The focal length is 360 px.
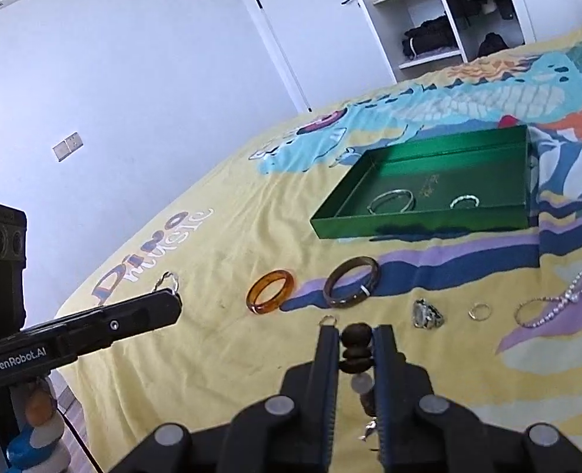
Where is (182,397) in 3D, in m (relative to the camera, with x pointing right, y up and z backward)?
(-0.141, -0.195, -0.403)

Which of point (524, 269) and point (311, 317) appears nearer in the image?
point (524, 269)

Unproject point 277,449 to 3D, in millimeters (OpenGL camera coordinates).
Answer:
(-5, -46, -68)

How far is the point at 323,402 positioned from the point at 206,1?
9.323 feet

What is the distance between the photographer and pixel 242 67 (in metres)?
2.479

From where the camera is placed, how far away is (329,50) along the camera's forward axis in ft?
7.791

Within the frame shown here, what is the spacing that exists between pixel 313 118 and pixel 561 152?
104.2cm

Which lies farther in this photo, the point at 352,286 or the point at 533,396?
the point at 352,286

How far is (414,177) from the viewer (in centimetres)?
54.6

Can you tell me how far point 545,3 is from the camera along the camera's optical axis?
3.282ft

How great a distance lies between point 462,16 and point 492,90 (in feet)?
3.382

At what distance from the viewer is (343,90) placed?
99.69 inches

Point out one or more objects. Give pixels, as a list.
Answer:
- chunky ring [428,314]
- thin ring [479,310]

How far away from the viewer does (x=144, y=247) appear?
3.190 feet

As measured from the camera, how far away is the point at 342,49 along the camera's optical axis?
2311mm

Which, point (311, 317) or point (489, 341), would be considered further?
point (311, 317)

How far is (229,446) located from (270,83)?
2.900m

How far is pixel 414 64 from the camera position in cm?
171.3
